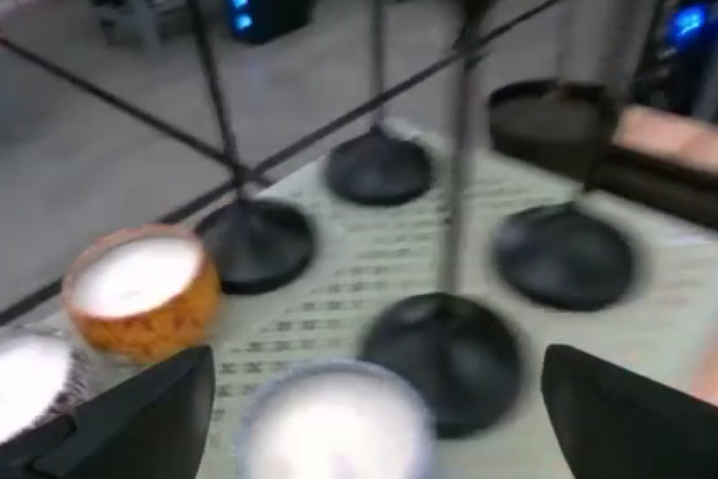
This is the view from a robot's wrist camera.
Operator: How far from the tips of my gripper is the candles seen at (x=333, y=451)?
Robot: ~0.073 metres
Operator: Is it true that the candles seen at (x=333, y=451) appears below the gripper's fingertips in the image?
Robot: yes
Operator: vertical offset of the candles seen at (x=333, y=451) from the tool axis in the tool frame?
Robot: down 0.055 metres
